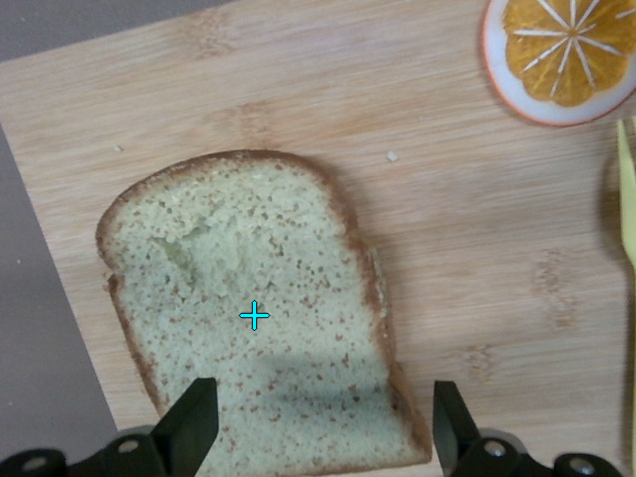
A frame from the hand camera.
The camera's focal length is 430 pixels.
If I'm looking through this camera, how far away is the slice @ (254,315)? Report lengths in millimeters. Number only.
174

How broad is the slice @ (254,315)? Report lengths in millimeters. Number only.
110

